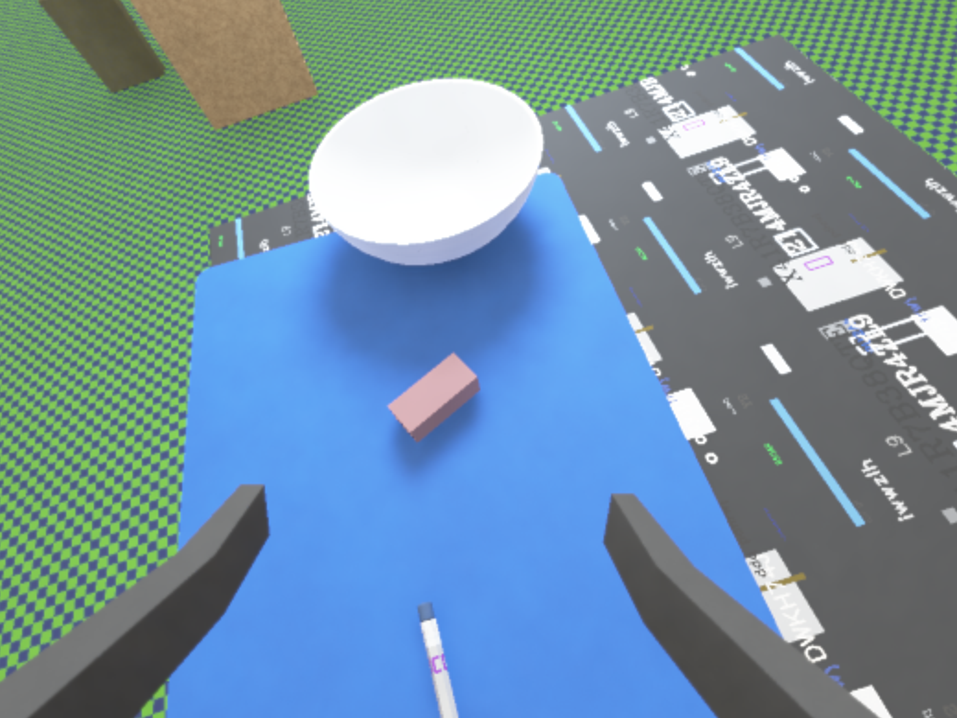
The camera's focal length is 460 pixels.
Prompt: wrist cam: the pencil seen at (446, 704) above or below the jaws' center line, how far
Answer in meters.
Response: Down: 0.161 m.

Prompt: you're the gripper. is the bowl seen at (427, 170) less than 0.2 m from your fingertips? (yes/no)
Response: No.

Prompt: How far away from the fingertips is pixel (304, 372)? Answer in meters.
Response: Roughly 0.260 m.

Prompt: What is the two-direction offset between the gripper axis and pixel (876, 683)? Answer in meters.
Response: Right: 0.216 m / down: 0.134 m.

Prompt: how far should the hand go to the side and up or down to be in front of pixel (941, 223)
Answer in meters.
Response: Right: 0.361 m / up: 0.083 m.

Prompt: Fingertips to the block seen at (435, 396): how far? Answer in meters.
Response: Roughly 0.180 m.

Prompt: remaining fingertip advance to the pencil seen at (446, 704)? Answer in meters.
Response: Roughly 0.062 m.

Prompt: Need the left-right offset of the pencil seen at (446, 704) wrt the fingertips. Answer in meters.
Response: Right: 0.003 m.

